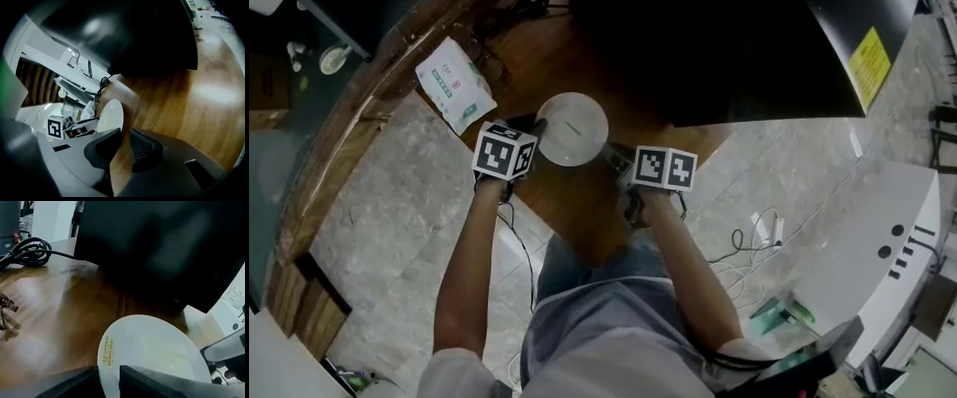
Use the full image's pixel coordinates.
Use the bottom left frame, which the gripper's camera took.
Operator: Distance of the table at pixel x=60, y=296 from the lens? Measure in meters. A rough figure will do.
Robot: 0.19 meters
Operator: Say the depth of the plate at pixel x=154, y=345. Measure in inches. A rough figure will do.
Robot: 6 inches
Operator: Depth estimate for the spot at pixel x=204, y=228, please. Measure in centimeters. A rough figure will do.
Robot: 21 centimeters
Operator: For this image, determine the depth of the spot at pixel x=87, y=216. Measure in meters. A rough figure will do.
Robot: 0.27 meters
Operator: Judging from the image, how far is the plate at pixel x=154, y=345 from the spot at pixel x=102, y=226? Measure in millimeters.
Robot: 278 millimeters
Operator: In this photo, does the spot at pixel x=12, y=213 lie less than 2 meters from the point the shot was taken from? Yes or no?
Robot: yes
